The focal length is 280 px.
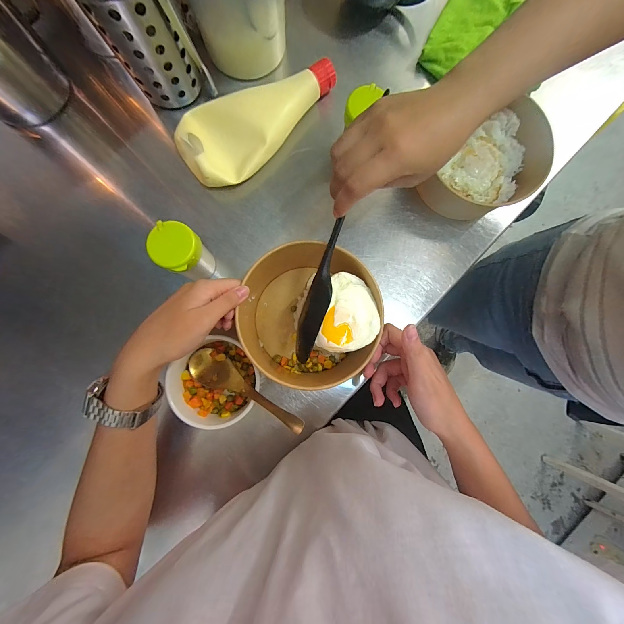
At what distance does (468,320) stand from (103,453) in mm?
650

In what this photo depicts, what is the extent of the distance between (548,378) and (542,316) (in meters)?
0.123

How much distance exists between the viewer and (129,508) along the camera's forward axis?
0.253 metres

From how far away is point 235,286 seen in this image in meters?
0.274

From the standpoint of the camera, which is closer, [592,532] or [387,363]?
[387,363]

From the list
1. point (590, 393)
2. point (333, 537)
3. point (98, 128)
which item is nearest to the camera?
point (333, 537)

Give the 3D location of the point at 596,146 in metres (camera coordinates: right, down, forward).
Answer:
(1.363, -0.795, 1.345)

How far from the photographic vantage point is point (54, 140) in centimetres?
39.7

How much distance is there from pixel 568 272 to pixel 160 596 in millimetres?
539

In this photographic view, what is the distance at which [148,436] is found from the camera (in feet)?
0.855

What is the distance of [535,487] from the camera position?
123.4 centimetres

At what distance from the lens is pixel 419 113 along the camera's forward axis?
8.31 inches

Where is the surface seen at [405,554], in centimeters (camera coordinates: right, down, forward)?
(4.5, 11.8, 13.6)

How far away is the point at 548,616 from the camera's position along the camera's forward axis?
0.380 ft

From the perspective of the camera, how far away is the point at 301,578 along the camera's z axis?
14.4 centimetres

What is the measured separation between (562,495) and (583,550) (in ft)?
0.601

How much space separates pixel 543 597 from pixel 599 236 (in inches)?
16.32

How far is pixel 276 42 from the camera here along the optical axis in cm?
36.0

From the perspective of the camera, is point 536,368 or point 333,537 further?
point 536,368

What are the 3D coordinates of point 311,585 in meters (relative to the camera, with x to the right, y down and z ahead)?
(0.000, 0.136, 0.140)

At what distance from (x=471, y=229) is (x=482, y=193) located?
0.064 metres

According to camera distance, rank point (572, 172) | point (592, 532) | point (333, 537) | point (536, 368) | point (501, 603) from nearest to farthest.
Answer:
point (501, 603), point (333, 537), point (536, 368), point (592, 532), point (572, 172)

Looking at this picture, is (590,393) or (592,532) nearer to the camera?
(590,393)
